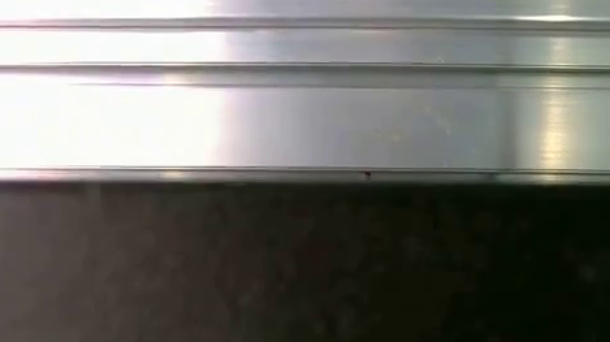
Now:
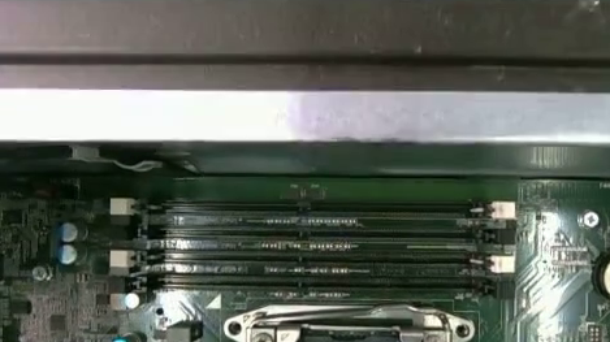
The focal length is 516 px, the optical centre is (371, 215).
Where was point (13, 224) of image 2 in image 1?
out of view
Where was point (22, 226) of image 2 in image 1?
out of view
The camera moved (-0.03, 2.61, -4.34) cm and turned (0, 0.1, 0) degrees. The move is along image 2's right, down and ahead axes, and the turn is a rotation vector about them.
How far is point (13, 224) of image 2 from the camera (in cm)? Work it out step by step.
Match in image 1: out of view, so can't triangulate
Depth: about 21.4 cm
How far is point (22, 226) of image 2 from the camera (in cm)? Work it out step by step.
Match in image 1: out of view, so can't triangulate
Depth: about 21.4 cm
